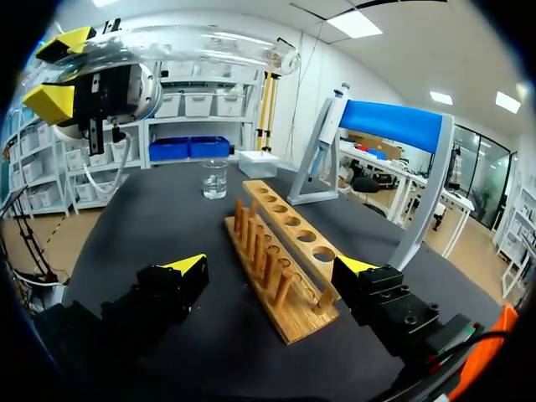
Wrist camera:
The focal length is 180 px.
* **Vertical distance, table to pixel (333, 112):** 23cm.
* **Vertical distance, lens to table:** 20cm.
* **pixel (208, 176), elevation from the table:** 6cm.
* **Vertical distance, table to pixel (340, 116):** 22cm.
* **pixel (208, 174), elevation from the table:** 6cm.
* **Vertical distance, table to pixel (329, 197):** 0cm.
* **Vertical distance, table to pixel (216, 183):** 4cm.
